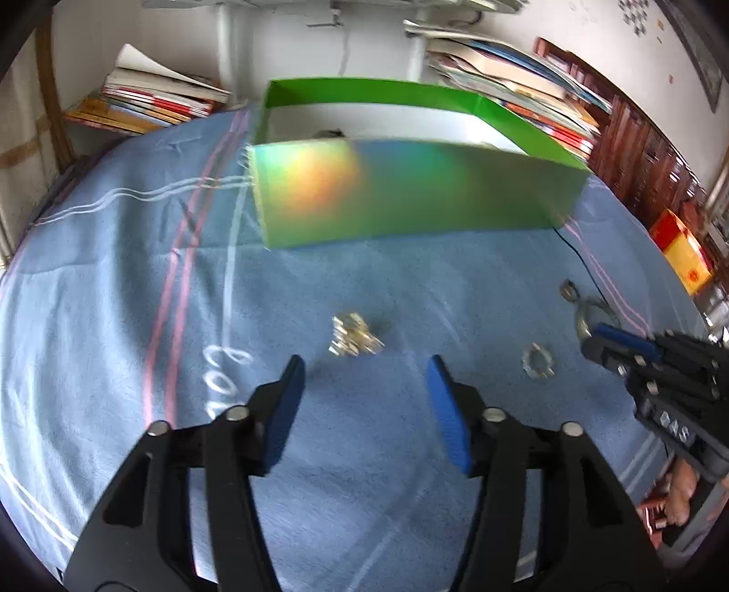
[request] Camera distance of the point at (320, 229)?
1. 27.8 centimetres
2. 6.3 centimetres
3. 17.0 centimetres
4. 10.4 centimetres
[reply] 3
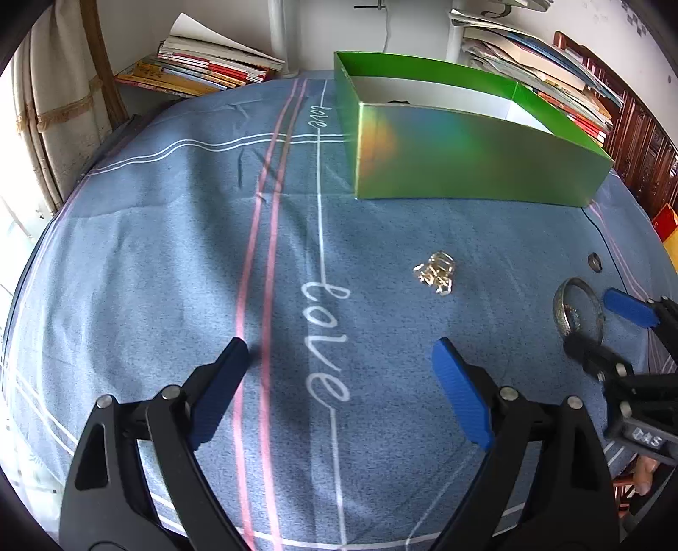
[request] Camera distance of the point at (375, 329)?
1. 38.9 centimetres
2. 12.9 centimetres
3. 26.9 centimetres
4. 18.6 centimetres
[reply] 2
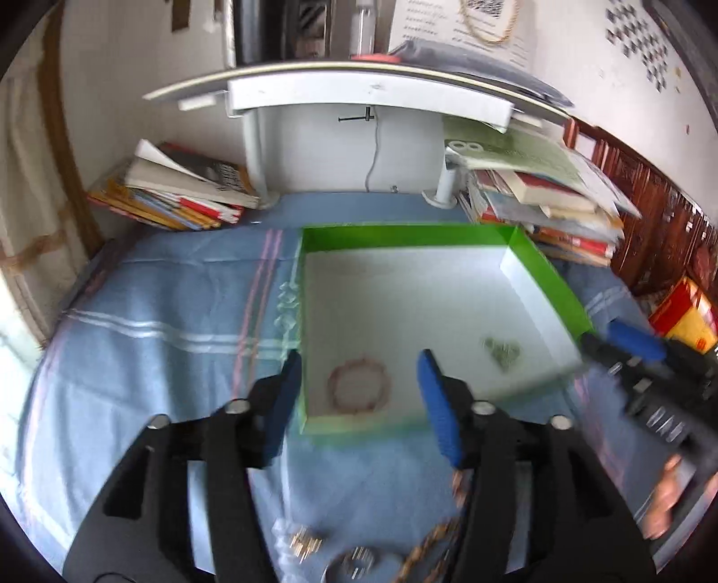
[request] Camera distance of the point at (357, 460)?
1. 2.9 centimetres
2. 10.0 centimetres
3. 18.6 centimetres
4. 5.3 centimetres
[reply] 3
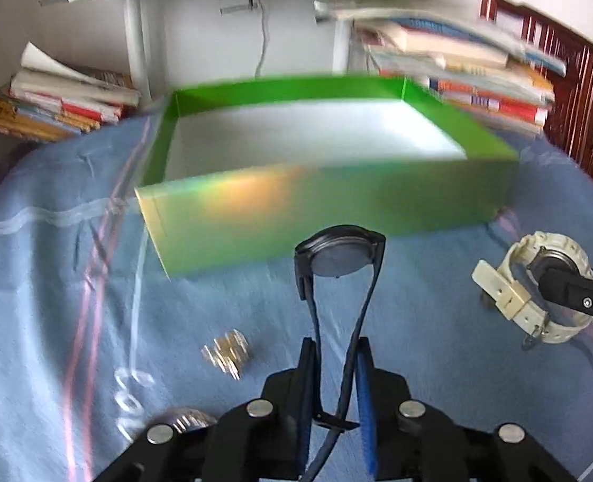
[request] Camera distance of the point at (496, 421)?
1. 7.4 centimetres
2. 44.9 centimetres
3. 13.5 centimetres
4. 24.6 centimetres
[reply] 3
